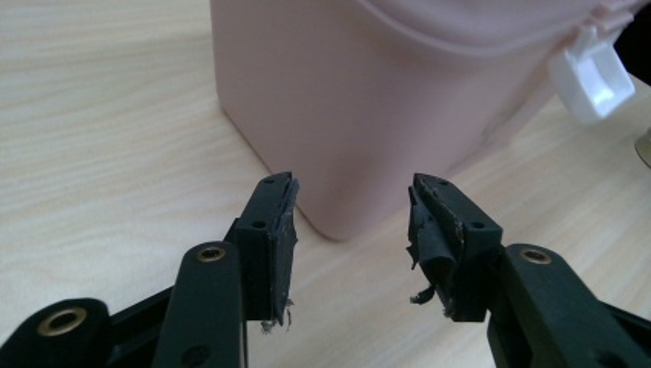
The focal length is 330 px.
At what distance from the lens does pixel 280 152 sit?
0.19 meters

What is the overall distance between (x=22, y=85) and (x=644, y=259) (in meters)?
0.43

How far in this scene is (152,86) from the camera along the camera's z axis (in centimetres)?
23.5

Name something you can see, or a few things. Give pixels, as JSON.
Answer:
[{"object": "latch", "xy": [590, 72]}]

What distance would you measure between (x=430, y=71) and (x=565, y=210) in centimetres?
21.2

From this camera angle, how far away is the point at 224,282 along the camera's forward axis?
0.06 meters

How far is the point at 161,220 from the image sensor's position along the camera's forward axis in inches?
6.98

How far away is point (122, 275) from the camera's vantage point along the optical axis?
0.16 metres

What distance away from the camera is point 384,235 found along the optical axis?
0.20 m

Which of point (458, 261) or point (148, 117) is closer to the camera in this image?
point (458, 261)

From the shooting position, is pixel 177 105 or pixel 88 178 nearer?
pixel 88 178

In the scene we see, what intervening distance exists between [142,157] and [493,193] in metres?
0.24

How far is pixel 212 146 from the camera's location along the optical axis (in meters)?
0.21

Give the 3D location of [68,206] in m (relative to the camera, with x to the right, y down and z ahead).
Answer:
(-0.133, 0.011, 0.171)

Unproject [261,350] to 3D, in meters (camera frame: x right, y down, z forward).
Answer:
(-0.029, 0.075, 0.150)

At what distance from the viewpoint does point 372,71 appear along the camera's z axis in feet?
0.36

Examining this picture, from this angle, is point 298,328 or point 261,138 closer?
point 298,328

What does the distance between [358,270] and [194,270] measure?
5.09 inches
